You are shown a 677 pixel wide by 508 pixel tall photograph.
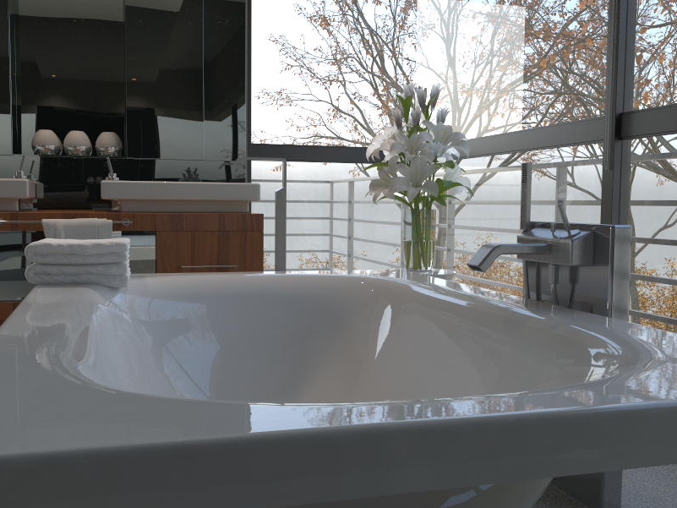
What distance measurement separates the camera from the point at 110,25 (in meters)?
4.01

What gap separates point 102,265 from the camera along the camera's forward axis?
232cm

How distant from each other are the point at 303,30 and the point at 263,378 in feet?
15.9

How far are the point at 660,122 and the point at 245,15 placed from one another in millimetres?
2361

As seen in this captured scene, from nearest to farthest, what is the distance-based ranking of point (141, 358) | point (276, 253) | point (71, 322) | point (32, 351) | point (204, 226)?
point (32, 351) < point (71, 322) < point (141, 358) < point (204, 226) < point (276, 253)

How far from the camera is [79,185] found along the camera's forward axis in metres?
3.81

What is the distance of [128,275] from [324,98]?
4.62 meters

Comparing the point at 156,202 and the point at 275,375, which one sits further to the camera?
the point at 156,202

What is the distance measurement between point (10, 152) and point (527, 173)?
268 centimetres

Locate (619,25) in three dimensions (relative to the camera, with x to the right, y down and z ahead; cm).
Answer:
(96, -78, 258)

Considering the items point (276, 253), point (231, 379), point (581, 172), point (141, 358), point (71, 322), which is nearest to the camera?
point (71, 322)

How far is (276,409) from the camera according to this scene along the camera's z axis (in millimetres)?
928

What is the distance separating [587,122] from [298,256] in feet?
13.2

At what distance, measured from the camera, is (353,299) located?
2.59 m

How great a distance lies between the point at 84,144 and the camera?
3841 mm

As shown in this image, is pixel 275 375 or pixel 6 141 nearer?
pixel 275 375

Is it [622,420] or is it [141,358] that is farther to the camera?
[141,358]

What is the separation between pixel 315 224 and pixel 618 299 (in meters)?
5.03

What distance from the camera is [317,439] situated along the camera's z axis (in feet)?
2.76

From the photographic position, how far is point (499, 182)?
5.33 m

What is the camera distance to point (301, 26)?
266 inches

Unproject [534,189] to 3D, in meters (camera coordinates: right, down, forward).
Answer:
(1.27, -0.42, 4.86)

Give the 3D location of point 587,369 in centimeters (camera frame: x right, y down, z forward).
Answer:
(49, 23, 146)
